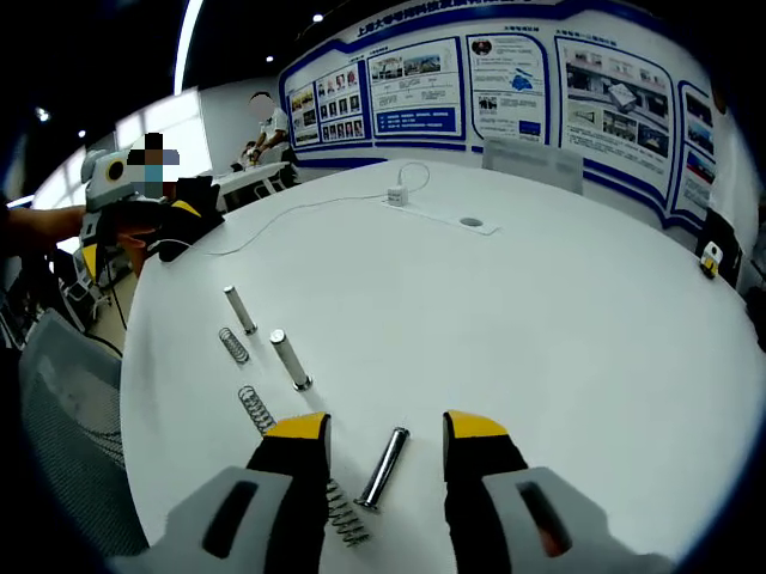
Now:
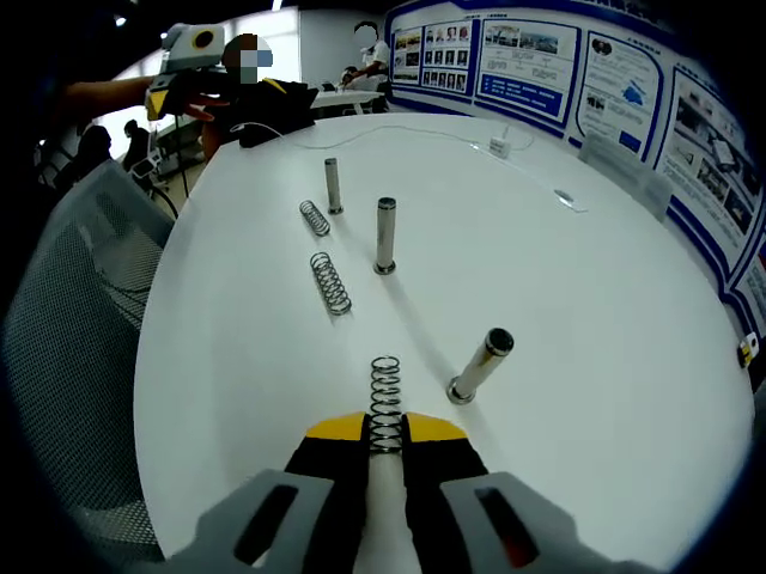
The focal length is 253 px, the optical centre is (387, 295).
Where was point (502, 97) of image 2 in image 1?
[399, 130]
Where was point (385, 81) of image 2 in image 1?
[288, 149]
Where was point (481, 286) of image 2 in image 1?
[396, 371]
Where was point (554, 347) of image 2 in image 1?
[484, 404]
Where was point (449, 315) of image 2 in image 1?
[370, 412]
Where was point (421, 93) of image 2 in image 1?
[324, 150]
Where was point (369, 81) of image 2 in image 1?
[273, 152]
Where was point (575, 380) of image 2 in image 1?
[515, 427]
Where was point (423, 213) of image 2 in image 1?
[329, 308]
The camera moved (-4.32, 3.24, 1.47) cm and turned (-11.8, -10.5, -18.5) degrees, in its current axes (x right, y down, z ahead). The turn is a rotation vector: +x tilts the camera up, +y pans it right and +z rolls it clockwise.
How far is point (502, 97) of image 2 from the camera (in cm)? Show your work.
In image 1: (399, 130)
Lens distortion: too large to triangulate
Estimated depth ≈ 177.9 cm
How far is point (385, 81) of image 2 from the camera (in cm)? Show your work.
In image 1: (288, 149)
Lens distortion: too large to triangulate
Estimated depth ≈ 194.4 cm
